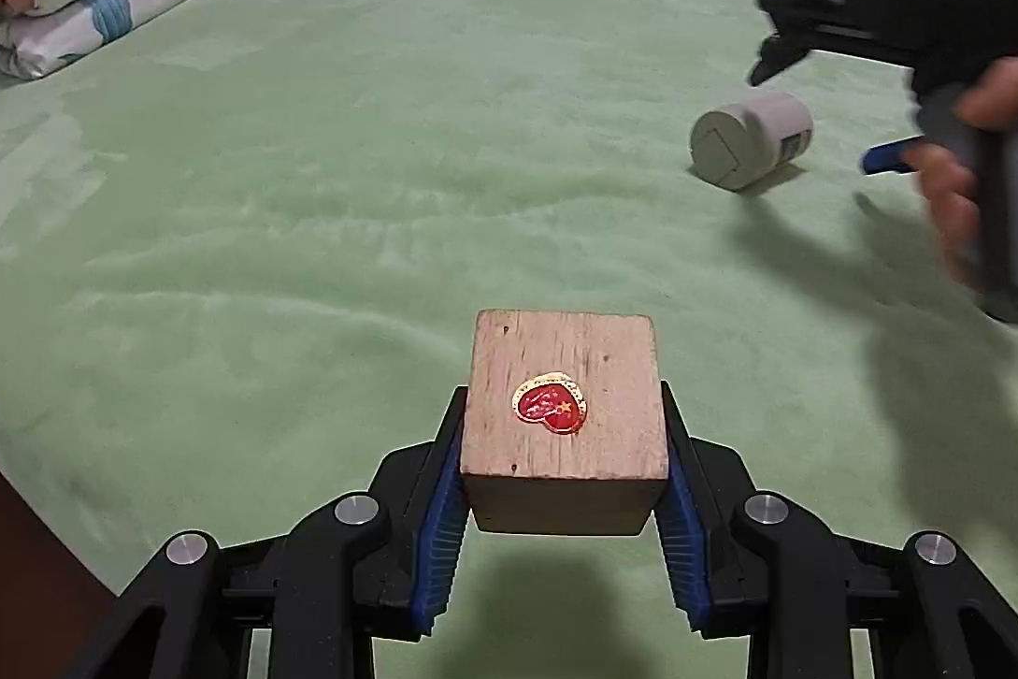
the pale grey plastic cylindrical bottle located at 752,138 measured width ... 47 millimetres
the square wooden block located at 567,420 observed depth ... 96 millimetres
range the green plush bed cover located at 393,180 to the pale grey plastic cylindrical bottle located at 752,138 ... 208 millimetres
